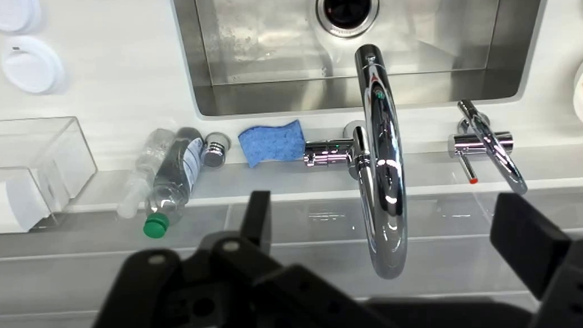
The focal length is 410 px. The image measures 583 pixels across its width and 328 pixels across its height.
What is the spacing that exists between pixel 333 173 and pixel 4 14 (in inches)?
21.52

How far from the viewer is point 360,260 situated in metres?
0.58

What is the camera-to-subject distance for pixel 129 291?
95mm

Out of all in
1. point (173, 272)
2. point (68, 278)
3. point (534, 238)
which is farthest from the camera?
point (68, 278)

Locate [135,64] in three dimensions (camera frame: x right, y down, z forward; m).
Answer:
(-0.246, -0.156, 0.663)

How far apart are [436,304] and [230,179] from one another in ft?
2.12

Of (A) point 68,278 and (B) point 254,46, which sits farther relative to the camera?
(B) point 254,46

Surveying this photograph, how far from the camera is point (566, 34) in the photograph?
2.063 ft

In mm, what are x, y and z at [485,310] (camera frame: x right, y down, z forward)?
(44, 33, 91)

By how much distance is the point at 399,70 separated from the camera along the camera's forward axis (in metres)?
0.84

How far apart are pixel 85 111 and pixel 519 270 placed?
0.72 m

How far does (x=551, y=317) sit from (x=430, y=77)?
80.8cm

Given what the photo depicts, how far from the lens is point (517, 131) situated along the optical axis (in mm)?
722

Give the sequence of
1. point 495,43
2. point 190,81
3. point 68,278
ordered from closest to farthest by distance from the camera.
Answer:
point 68,278, point 190,81, point 495,43

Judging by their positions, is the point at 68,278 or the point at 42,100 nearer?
the point at 68,278

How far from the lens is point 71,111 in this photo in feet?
2.32

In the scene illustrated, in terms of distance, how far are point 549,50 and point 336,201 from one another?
16.21 inches

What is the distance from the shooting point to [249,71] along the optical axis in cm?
84.0

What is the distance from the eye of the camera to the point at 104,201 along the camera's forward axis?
0.70 meters

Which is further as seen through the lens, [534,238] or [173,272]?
[534,238]

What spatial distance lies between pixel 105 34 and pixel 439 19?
0.59 m

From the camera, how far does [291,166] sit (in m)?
0.74

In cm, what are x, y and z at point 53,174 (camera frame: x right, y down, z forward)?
(-36.9, 1.6, 65.1)
